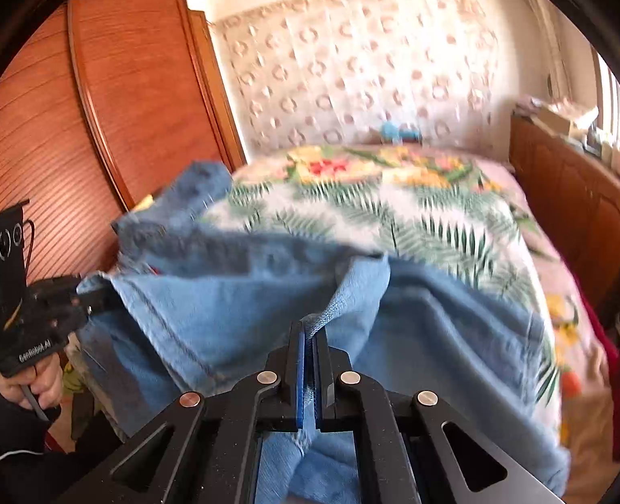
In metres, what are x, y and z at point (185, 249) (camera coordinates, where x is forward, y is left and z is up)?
(0.283, 0.151, 0.004)

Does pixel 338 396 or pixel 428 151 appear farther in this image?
pixel 428 151

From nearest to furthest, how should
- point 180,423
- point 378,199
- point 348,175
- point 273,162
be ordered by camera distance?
point 180,423 → point 378,199 → point 348,175 → point 273,162

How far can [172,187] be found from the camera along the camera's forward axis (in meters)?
0.518

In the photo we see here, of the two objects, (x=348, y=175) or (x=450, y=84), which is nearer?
(x=348, y=175)

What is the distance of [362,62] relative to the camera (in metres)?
1.448

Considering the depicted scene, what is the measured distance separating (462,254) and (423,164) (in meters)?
0.984

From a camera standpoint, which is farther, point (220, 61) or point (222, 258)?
point (220, 61)

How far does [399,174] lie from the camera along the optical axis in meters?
1.000

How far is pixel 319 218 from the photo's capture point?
1.184ft

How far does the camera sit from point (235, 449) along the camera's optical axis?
4.6 centimetres

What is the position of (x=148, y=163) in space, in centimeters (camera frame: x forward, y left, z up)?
(82.4, 63.8, 36.7)

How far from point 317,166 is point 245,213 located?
0.840 m

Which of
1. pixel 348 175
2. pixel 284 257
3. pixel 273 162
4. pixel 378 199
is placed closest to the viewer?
pixel 284 257

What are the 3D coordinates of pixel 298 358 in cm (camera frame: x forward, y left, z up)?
(9.0, 0.4, -4.0)

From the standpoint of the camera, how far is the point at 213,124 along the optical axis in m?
1.150

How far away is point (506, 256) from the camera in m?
0.220

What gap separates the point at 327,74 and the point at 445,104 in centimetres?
89.2

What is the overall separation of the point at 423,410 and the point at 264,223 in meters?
0.349

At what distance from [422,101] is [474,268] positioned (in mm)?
1829

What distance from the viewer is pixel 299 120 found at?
188.5 cm

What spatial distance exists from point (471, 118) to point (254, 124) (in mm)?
1767

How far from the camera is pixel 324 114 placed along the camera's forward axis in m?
1.798
